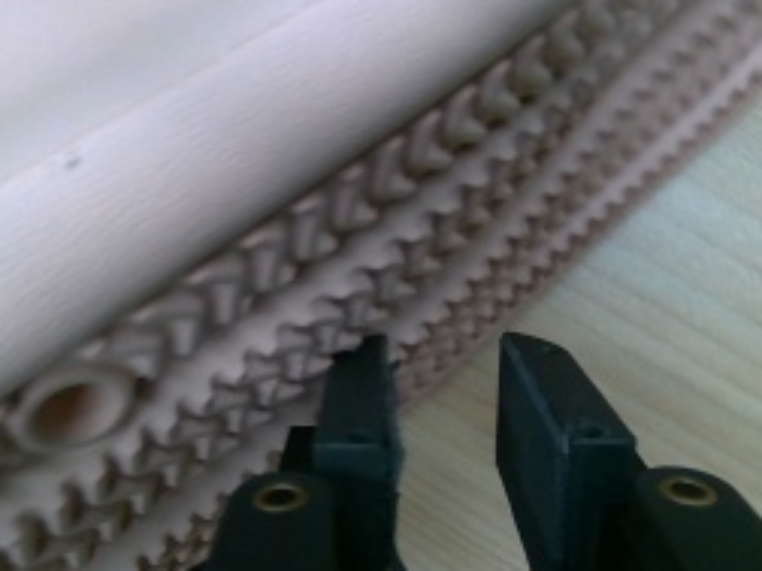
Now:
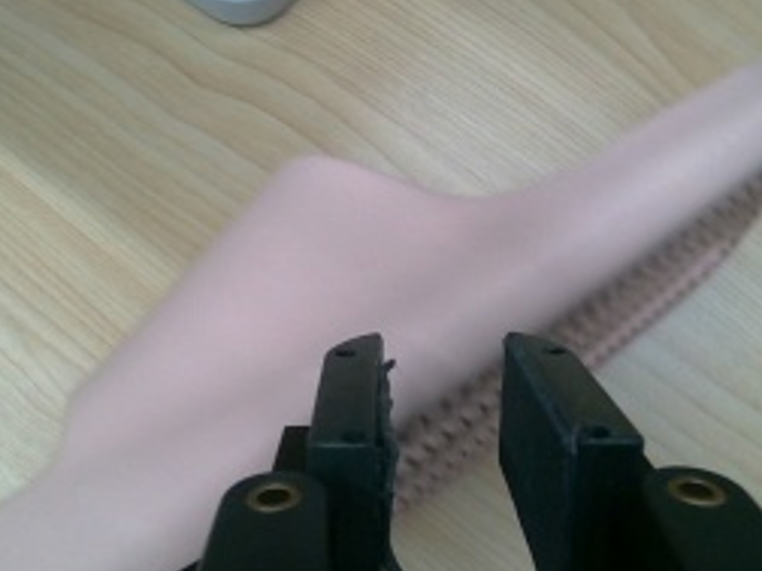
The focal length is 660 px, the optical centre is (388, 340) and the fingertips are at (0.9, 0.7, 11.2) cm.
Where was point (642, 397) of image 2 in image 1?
[683, 270]
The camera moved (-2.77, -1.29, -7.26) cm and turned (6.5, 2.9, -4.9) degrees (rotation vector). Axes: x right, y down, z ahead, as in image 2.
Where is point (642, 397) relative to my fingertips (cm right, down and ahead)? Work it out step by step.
In image 1: (683, 270)
Lens distortion: small
Without the rotation = (683, 270) rotated by (-6.5, -2.9, 4.9) degrees = (644, 369)
Parallax in y = 369 − 397 = -28 px
Pixels from centre = 369 − 340 = 29 px
Depth = (focal length × move down − pixels from centre × move ahead) ÷ parallax = (660 × (-1.29) − 29 × (-7.26)) ÷ (-28) = (-851.4 − (-210.54)) ÷ (-28) = -640.86 ÷ (-28) = 22.9 cm
Right of the camera = (x − centre x) × depth ÷ focal length = (642 − 388) × 22.9 ÷ 660 = 8.8 cm
Down from the camera = (y − centre y) × depth ÷ focal length = (397 − 340) × 22.9 ÷ 660 = 2.0 cm
Offset = (right, down, depth) − fingertips = (8.8, 2.0, 22.9) − (0.9, 0.7, 11.2) = (7.9, 1.3, 11.7) cm
Would the fingertips close on that exact spot? no
